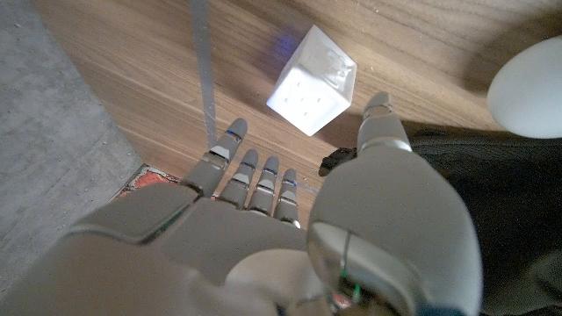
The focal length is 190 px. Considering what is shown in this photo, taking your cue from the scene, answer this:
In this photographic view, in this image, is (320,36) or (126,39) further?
(126,39)

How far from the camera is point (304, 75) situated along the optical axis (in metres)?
0.146

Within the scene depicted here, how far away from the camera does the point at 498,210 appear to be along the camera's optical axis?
0.658 ft

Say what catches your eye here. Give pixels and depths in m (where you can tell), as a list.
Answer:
- backpack strap [492, 193]: 0.215 m
- small white cube [313, 79]: 0.146 m
- white round bulb [527, 88]

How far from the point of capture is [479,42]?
143 mm

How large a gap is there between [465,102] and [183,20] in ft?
0.914

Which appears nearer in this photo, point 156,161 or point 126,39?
point 126,39

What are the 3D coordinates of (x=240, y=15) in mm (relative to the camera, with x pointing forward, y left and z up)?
(175, 39, 124)

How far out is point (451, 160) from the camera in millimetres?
215

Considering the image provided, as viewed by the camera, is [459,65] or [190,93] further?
[190,93]

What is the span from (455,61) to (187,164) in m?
0.494

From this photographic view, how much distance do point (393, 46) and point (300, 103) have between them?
87 millimetres

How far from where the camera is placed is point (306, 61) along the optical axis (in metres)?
0.145

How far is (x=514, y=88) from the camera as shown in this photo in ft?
0.407

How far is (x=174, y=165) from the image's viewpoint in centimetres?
50.3

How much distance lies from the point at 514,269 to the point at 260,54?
295 mm

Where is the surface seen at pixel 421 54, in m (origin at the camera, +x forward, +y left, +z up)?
(0.159, -0.113, 0.083)

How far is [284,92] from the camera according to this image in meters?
0.162
